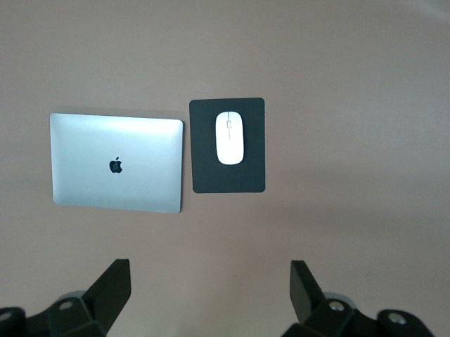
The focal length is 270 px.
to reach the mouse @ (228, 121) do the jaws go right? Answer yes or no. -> Yes
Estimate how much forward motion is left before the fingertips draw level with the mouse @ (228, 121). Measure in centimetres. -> ~42.4 cm
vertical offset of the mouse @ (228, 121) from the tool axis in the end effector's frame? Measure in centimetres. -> 13.2 cm up
